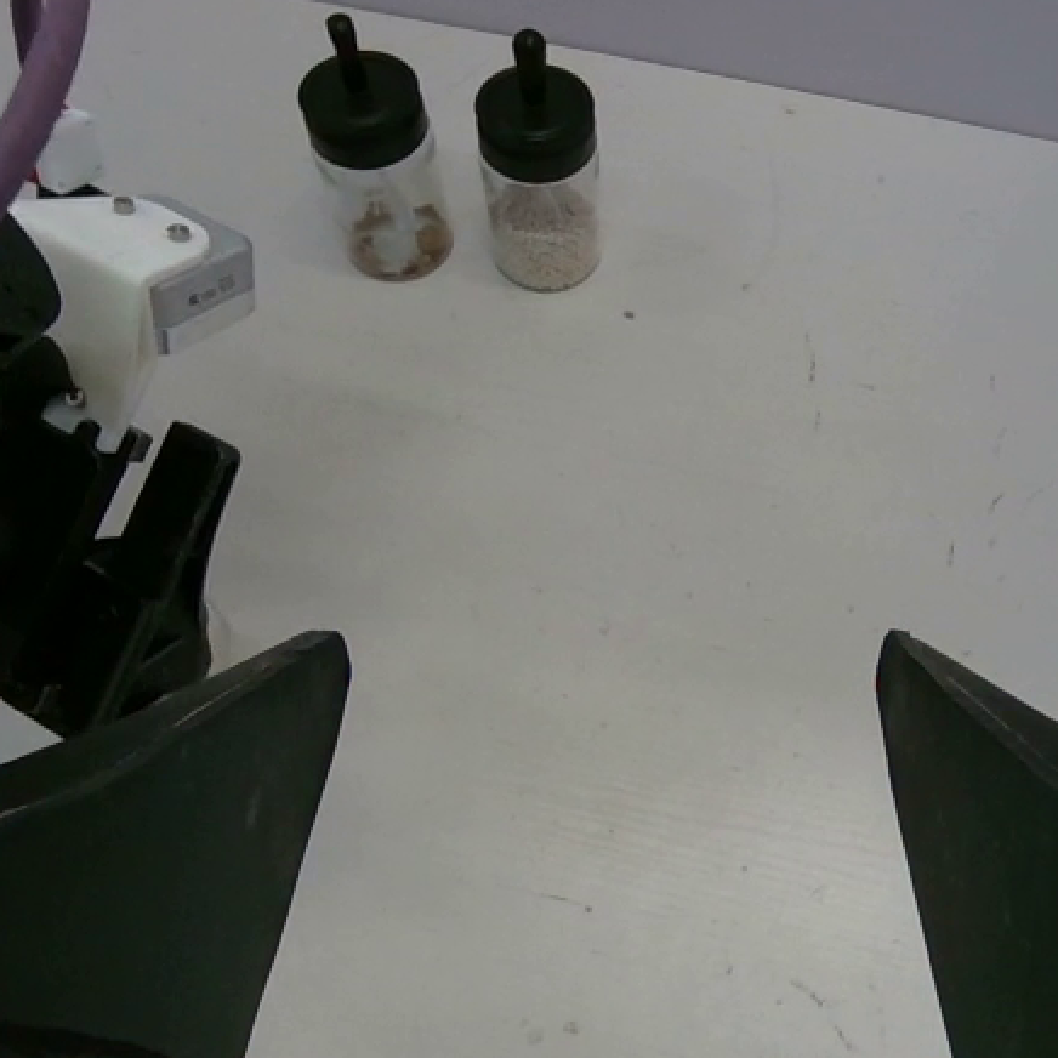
From where this photo was taken, how far away is the black cap at <532, 105>?
Answer:
0.474 m.
